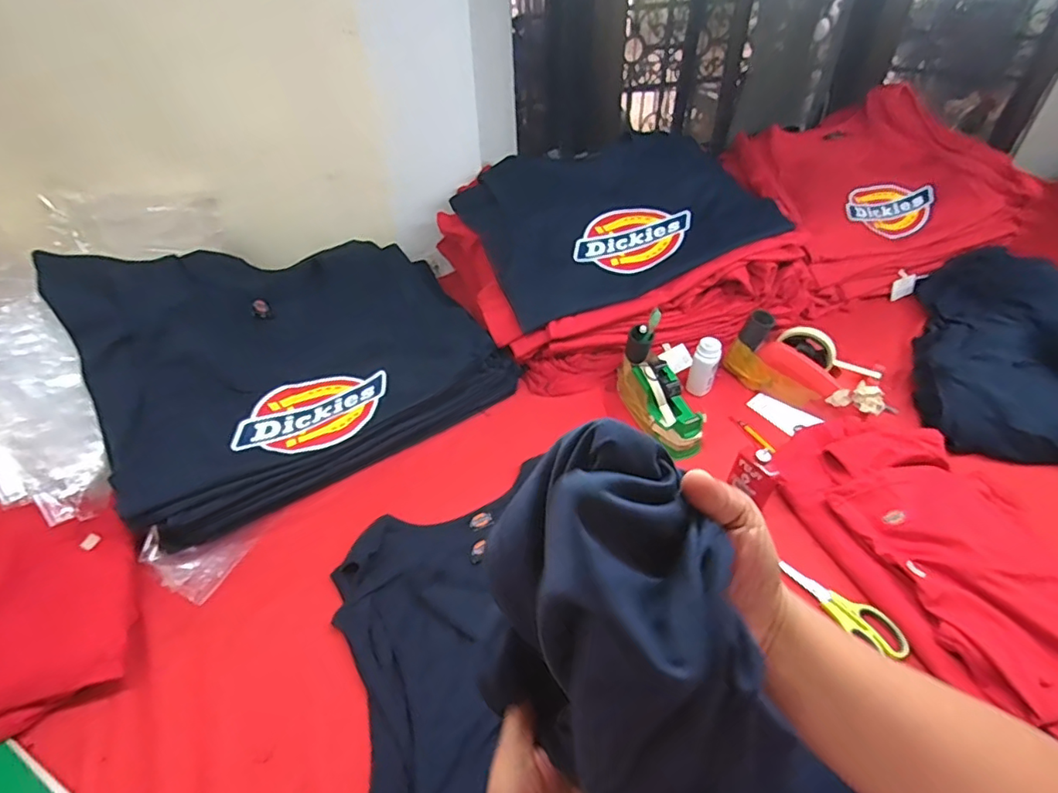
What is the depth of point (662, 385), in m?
0.828
